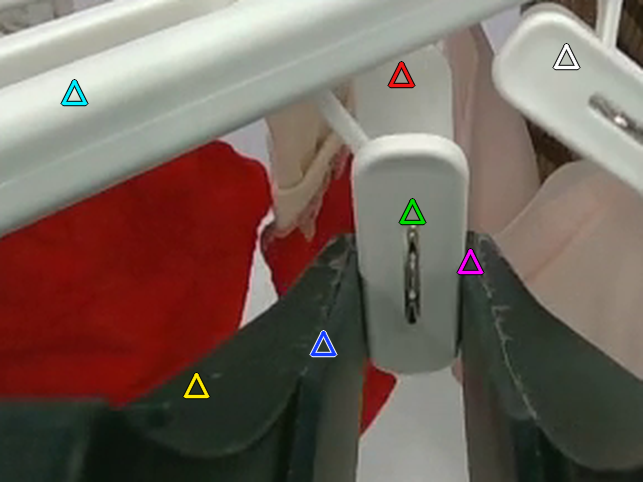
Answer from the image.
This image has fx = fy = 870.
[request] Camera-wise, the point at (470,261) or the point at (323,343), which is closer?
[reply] the point at (323,343)
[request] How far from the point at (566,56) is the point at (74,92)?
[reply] 0.069 m
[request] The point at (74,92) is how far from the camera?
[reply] 0.093 m
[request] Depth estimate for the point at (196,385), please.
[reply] 0.089 m
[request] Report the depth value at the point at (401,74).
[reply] 0.125 m
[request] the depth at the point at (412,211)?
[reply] 0.124 m
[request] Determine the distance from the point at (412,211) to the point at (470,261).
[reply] 0.014 m
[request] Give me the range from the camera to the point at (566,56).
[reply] 0.124 m
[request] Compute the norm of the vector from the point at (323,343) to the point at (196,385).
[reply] 0.017 m
